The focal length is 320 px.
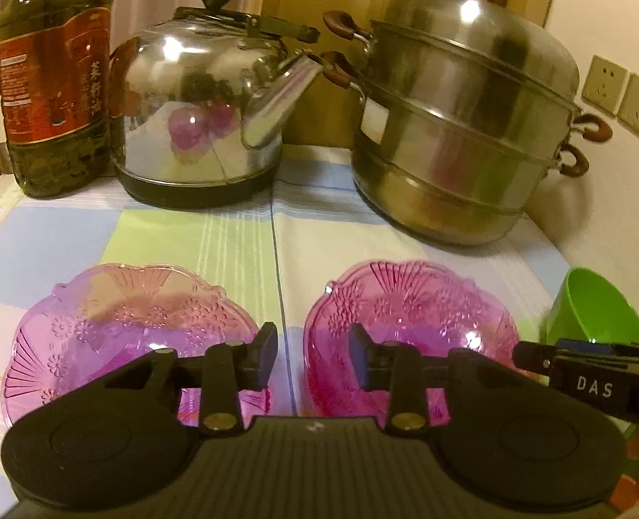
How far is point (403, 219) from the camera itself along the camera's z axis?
1.171ft

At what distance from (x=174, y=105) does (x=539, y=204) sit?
59.5 centimetres

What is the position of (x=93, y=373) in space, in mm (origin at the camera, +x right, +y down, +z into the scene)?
(-163, 84, 179)

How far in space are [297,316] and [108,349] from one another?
0.155 m

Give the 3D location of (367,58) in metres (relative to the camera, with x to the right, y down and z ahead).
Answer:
(0.056, -0.232, 0.317)

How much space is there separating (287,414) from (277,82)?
10.33 inches

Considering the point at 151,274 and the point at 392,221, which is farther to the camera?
the point at 392,221

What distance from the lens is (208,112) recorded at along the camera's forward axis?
0.915 ft

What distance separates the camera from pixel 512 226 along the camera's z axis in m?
0.361

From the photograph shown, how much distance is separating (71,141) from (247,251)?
10.07 inches

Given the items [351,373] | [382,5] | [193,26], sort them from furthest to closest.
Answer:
[382,5], [193,26], [351,373]

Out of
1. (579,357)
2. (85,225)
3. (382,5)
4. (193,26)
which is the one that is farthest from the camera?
(382,5)

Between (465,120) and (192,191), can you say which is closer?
(465,120)

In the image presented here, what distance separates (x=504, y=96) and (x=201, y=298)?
12.46 inches

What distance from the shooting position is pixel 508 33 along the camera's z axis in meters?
0.206

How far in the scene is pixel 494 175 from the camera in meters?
0.291

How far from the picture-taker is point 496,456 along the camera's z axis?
1.78 inches

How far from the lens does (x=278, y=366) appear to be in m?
0.225

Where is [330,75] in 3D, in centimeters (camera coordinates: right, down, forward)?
(1.4, -21.8, 33.5)

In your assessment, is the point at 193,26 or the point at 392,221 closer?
the point at 193,26

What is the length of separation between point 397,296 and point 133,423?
223mm

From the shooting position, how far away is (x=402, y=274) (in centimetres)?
25.4

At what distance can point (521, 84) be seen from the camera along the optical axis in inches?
8.81
